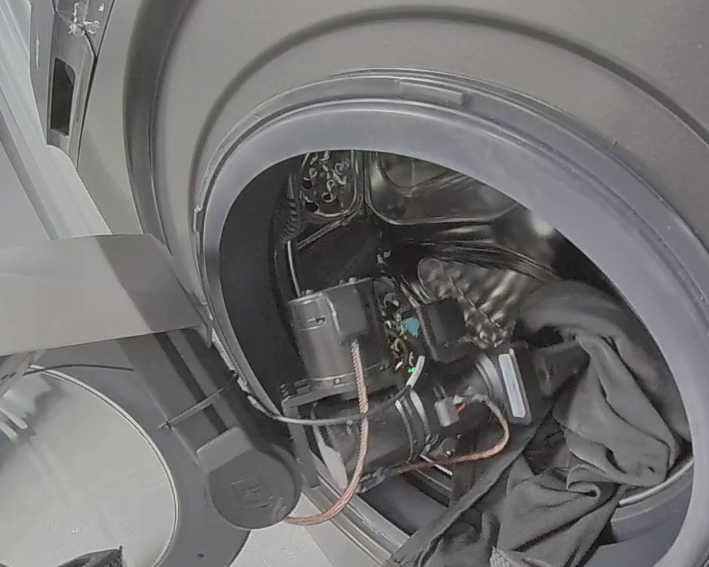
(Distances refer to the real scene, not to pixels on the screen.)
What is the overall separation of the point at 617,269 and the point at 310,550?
0.76m

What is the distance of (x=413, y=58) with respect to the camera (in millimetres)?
104

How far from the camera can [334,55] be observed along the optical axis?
120mm

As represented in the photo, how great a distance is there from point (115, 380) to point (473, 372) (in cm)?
28.2

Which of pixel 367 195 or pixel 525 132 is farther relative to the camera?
pixel 367 195

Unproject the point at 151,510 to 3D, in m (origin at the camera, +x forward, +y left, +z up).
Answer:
(0.319, 0.201, -0.223)

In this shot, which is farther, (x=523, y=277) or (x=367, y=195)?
(x=367, y=195)

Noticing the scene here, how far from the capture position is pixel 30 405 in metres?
0.27

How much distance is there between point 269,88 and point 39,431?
1.173ft

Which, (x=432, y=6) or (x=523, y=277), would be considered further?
(x=523, y=277)

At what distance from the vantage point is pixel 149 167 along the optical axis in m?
0.24

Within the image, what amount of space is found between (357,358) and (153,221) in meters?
0.19

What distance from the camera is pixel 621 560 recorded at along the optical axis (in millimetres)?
163

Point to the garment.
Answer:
(570, 456)

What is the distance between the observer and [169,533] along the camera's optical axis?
0.33 m

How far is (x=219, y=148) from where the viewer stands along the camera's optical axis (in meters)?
0.17

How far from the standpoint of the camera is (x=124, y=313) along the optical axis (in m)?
0.18

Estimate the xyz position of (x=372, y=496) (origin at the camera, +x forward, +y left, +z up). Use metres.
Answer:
(0.313, -0.020, -0.183)
